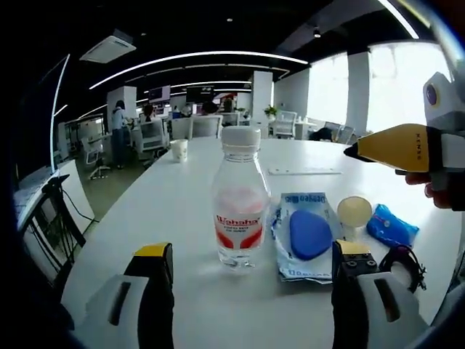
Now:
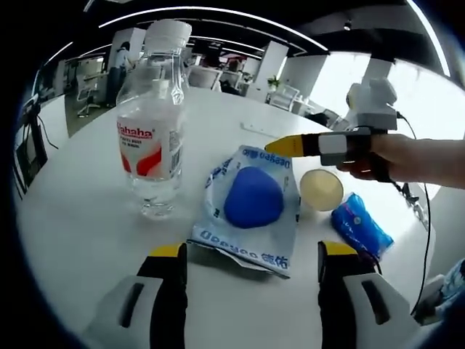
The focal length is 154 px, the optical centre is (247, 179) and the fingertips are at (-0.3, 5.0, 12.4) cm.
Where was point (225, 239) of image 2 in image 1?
[304, 271]
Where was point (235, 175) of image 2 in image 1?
[288, 221]
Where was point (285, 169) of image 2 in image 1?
[323, 204]
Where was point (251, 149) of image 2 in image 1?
[291, 195]
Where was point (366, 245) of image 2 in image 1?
[398, 240]
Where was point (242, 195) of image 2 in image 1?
[301, 235]
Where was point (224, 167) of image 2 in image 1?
[278, 217]
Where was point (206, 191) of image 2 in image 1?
[276, 242]
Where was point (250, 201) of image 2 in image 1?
[309, 238]
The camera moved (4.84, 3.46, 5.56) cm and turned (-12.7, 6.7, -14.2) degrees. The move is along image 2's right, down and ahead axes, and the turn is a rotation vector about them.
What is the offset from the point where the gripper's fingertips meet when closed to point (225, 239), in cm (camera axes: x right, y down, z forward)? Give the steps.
In image 1: (304, 271)
Lens distortion: too large to triangulate
Estimated depth ≈ 14.2 cm
Right of the camera ≈ -2.2 cm
Down from the camera ≈ 5.9 cm
From the fingertips = (right, down, depth) - fingertips = (-2.2, 5.9, 14.2) - (-0.3, 5.0, 12.4) = (-1.9, 0.9, 1.8) cm
Between the fingers? no
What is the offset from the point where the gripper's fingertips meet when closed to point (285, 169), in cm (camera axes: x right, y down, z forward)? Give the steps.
In image 1: (323, 204)
Lens distortion: too large to triangulate
Estimated depth ≈ 26.3 cm
Right of the camera ≈ 6.8 cm
Down from the camera ≈ -1.7 cm
From the fingertips = (right, down, depth) - fingertips = (6.8, -1.7, 26.3) - (-0.3, 5.0, 12.4) = (7.1, -6.7, 13.9) cm
Between the fingers? no
